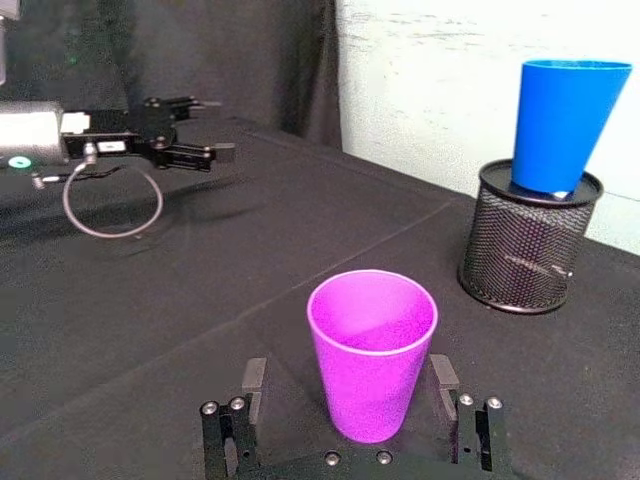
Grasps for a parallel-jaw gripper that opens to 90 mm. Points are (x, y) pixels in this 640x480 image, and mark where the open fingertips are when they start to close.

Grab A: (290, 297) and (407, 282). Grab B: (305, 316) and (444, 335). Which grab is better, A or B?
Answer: B

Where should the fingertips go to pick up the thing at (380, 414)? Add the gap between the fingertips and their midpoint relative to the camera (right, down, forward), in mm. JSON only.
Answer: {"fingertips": [[290, 342], [450, 357]], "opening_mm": 84, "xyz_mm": [26, 58, 208]}

